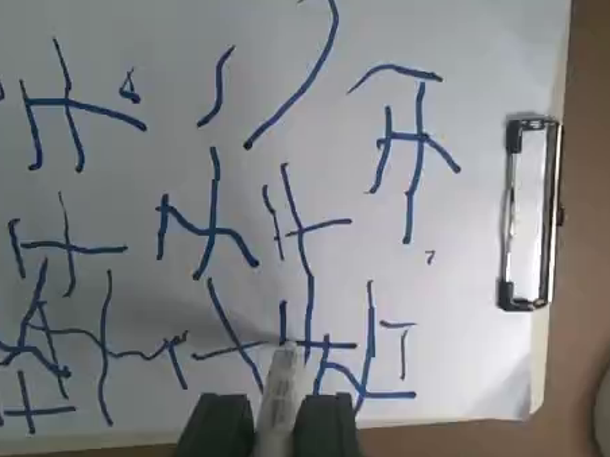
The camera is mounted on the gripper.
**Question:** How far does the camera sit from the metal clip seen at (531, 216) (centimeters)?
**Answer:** roughly 25.6 centimeters

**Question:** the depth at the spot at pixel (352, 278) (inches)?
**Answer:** roughly 10.2 inches

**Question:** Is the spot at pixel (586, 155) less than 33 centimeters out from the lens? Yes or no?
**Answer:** yes

